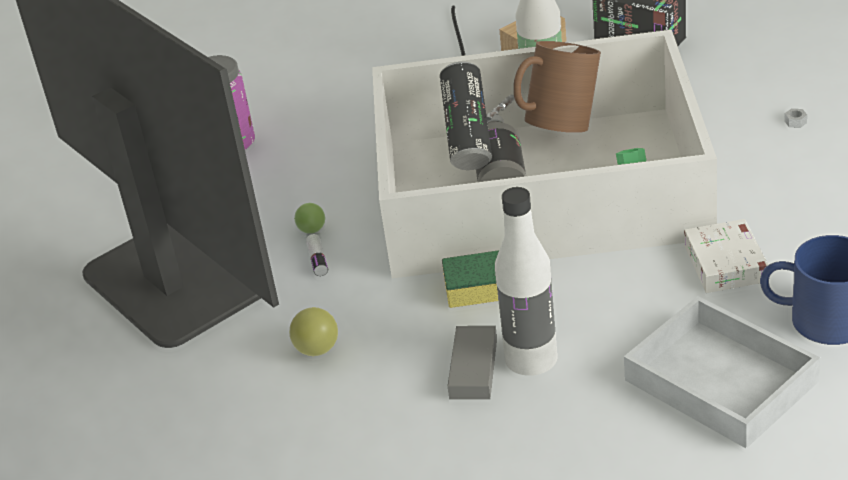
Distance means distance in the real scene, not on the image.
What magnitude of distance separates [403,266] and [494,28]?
0.59 metres

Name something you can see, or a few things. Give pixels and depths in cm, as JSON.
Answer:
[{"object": "ball", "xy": [309, 218], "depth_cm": 198.2}, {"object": "bottle", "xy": [524, 290], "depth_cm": 168.0}]

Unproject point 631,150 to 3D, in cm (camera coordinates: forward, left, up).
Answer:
(199.4, -26.5, 11.4)

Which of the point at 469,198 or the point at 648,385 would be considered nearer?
the point at 648,385

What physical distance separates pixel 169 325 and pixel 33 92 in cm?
64.9

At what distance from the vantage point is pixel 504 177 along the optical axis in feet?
6.48

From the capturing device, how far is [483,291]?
1850 mm

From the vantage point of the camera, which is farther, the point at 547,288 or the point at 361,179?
the point at 361,179

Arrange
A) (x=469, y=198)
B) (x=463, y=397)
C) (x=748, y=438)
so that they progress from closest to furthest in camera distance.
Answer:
(x=748, y=438) → (x=463, y=397) → (x=469, y=198)

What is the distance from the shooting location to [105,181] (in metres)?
2.16

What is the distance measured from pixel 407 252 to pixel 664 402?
0.38m

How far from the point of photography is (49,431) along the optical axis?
5.818 feet

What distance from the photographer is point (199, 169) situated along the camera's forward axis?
5.618ft

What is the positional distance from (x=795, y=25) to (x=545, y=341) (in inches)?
31.35

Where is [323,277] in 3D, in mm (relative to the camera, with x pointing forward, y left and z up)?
(1936, 124, -46)

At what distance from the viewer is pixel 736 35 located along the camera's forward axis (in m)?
2.27

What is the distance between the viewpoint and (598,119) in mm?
2134

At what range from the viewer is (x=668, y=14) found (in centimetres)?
220.1
